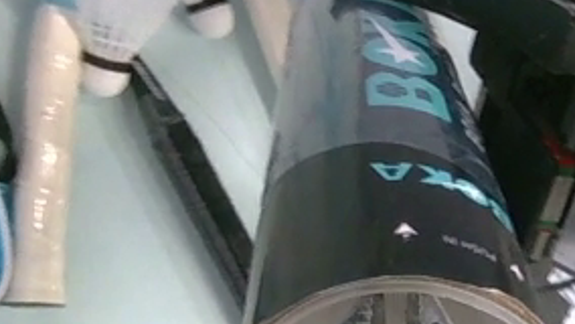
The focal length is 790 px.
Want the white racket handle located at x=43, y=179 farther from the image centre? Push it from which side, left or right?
right
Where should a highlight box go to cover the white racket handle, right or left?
left
